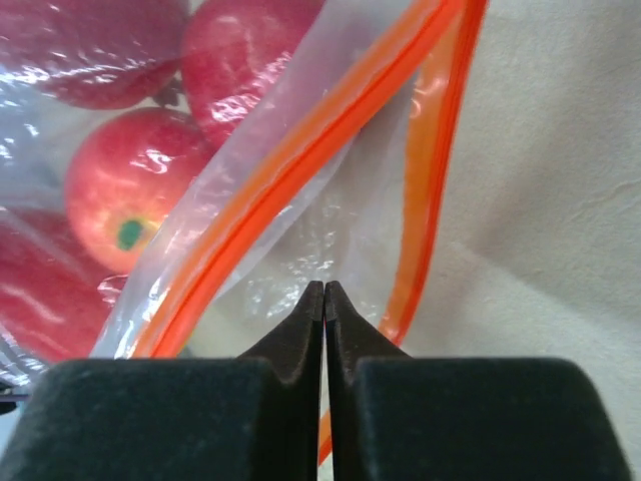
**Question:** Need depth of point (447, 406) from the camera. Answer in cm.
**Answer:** Around 3.2 cm.

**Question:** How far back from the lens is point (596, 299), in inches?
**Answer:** Close to 5.4 in.

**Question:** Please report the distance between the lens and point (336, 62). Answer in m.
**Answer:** I'd say 0.128 m.

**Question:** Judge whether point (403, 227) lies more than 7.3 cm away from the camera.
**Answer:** Yes.

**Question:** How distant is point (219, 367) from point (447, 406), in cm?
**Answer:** Around 2.0 cm, point to point.

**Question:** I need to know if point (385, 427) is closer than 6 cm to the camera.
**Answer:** Yes.

